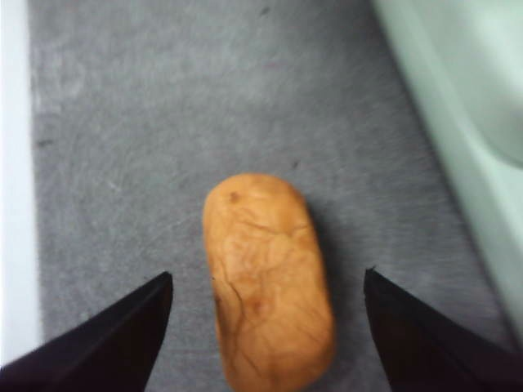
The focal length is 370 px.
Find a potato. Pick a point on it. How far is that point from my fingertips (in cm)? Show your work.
Where the fingertips would meet: at (271, 283), depth ≈ 12.3 cm
Potato: at (274, 322), depth ≈ 13.4 cm
Ahead = object depth - fingertip depth = 13.4 - 12.3 = 1.1 cm
Right of the fingertips ≈ 0.2 cm
Down from the fingertips ≈ 1.7 cm
Distance = sqrt(ahead^2 + right^2 + down^2) = sqrt(1.1^2 + 0.2^2 + 1.7^2) = 2.0 cm
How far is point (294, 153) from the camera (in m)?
0.207
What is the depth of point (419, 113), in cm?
19.3
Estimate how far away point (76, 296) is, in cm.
18.5
